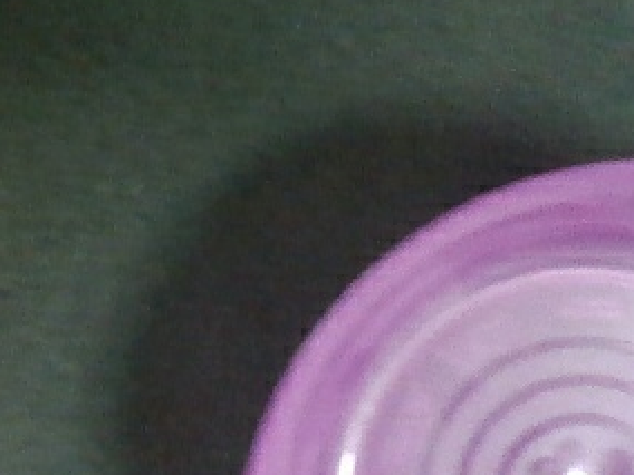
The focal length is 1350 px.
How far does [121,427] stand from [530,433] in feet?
0.228

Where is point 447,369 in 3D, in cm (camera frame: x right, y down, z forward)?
(2.2, 2.2, 23.2)

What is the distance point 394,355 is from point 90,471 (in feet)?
0.184

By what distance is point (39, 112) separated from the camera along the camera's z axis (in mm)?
231

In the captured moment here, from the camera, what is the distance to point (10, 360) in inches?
9.17

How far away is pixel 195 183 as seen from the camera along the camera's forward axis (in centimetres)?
23.2

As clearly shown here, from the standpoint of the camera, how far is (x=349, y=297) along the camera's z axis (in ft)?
0.738

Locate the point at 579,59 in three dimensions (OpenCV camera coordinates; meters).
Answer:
(0.045, -0.030, 0.233)

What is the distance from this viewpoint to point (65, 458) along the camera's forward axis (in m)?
0.234

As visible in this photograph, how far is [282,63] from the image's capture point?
232 millimetres

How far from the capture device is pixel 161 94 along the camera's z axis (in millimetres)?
232

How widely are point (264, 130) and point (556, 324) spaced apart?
59 millimetres

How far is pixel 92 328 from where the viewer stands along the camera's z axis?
233 millimetres

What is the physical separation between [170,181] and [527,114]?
0.062 meters

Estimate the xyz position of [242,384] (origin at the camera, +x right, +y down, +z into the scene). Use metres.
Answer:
(-0.013, 0.025, 0.234)

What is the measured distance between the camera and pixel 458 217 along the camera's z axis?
222mm

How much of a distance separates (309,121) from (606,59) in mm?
51
